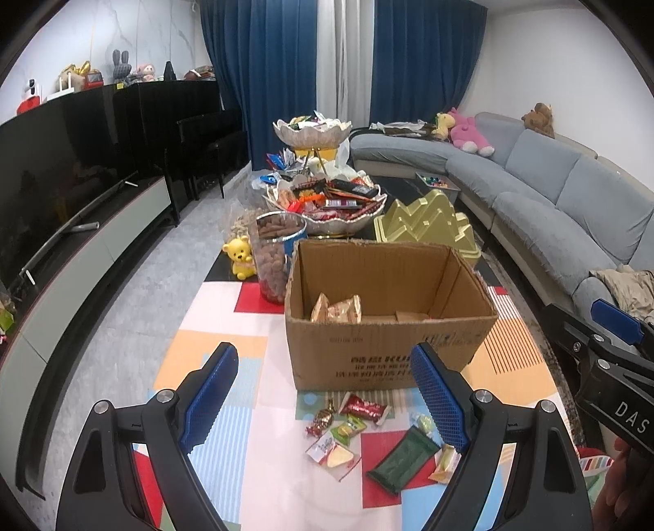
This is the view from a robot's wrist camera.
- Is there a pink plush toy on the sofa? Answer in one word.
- Yes
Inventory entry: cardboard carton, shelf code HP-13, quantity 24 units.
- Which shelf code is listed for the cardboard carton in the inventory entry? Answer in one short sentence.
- The listed shelf code is HP-13.
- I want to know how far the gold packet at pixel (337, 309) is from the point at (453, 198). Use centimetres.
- 159.3 centimetres.
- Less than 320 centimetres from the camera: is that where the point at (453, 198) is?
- Yes.
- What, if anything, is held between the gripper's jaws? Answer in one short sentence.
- The gripper isn't holding anything.
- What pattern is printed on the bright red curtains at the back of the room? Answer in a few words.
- The curtains are blue and white, not red.
